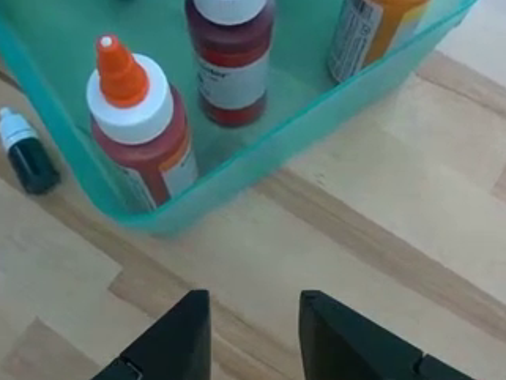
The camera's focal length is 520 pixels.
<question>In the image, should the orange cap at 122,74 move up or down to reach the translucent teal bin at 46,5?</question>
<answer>up</answer>
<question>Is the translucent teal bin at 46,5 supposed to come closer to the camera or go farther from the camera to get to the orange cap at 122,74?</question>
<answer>closer</answer>
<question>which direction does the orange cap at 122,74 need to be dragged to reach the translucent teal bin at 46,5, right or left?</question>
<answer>left</answer>
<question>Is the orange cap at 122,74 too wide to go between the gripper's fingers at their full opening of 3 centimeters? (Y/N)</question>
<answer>N</answer>
